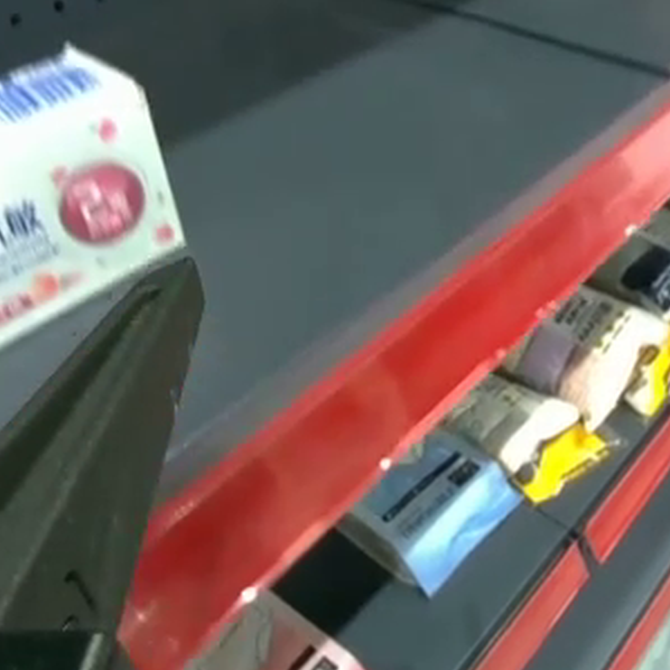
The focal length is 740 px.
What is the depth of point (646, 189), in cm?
33.8
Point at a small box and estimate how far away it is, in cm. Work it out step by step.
Pixel: (442, 500)
Edges: (381, 562), (485, 454)
Size in the image = sqrt((485 - 381)^2 + (562 - 454)^2) = 150 px
True size: about 12.8 cm
Depth = focal length * true size / size in the image = 740 * 12.8 / 150 = 63.1 cm
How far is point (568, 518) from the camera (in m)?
0.660
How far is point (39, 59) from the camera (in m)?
0.420
